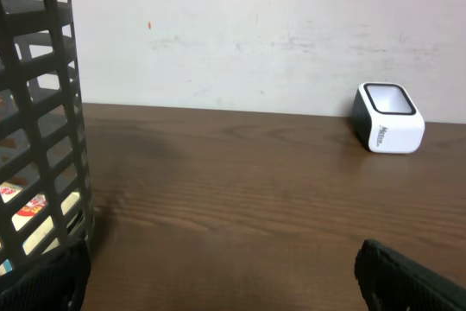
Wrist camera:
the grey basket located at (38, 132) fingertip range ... 14.0cm
